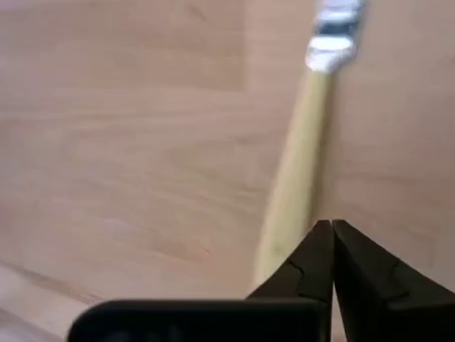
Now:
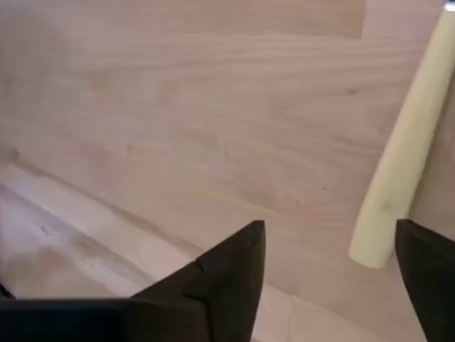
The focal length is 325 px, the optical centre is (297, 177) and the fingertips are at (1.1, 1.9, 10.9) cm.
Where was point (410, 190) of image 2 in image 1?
[299, 231]
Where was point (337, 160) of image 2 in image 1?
[235, 207]
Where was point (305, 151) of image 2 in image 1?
[205, 200]
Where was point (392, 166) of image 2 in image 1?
[282, 210]
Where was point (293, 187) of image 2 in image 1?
[197, 235]
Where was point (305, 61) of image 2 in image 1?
[198, 113]
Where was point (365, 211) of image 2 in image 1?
[261, 254]
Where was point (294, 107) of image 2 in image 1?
[191, 157]
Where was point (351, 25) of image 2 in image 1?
[235, 80]
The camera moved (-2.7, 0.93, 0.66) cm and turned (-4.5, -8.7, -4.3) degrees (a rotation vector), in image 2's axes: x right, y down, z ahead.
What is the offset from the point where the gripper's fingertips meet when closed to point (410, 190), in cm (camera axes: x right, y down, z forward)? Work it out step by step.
Match in image 1: (299, 231)
Lens distortion: small
Without the rotation = (299, 231) rotated by (4.5, 8.7, 4.3) degrees = (345, 207)
Shift in x = 345 - 410 = -65 px
Pixels from centre = 345 - 297 = 48 px
Depth = (focal length * move right - pixels from centre * move ahead) / shift = (325 * (-2.7) - 48 * 0.66) / (-65) = (-877.5 - 31.68) / (-65) = -909.18 / (-65) = 14.0 cm
Right of the camera = (x - centre x) * depth / focal length = (410 - 297) * 14.0 / 325 = 4.9 cm
Down from the camera = (y - centre y) * depth / focal length = (190 - 177) * 14.0 / 325 = 0.6 cm
From the fingertips = (right, down, depth) - fingertips = (4.9, 0.6, 14.0) - (1.1, 1.9, 10.9) = (3.8, -1.3, 3.1) cm
Is that point where the fingertips would close? no
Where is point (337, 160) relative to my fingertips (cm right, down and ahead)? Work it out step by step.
Match in image 1: (235, 207)
Lens distortion: small
Without the rotation = (235, 207) rotated by (4.5, 8.7, 4.3) degrees = (284, 178)
Shift in x = 284 - 337 = -53 px
Pixels from centre = 284 - 297 = -13 px
Depth = (focal length * move right - pixels from centre * move ahead) / shift = (325 * (-2.7) - (-13) * 0.66) / (-53) = (-877.5 - (-8.58)) / (-53) = -868.92 / (-53) = 16.4 cm
Right of the camera = (x - centre x) * depth / focal length = (337 - 297) * 16.4 / 325 = 2.0 cm
Down from the camera = (y - centre y) * depth / focal length = (160 - 177) * 16.4 / 325 = -0.9 cm
From the fingertips = (right, down, depth) - fingertips = (2.0, -0.9, 16.4) - (1.1, 1.9, 10.9) = (0.9, -2.8, 5.5) cm
Is that point where the fingertips would close? no
